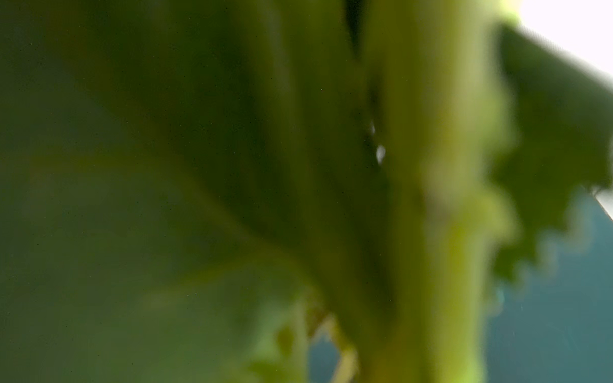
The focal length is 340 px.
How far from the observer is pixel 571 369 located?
1.133ft

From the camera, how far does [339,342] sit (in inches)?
2.65

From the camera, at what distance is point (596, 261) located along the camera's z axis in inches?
17.22

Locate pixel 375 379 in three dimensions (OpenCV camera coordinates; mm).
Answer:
(13, 31, 61)

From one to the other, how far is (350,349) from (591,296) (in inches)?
20.23

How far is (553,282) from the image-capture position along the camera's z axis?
41.1cm

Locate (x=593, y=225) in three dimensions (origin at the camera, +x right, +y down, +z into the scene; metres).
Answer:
(0.463, 0.053, 0.481)

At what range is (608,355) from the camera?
1.171 ft

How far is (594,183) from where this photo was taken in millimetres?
60

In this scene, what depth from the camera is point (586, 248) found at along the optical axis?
17.79 inches

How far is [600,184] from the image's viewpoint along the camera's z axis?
0.197 feet

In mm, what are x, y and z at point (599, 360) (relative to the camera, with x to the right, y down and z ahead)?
(342, 187, 353)

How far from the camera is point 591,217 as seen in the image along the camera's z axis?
0.491m
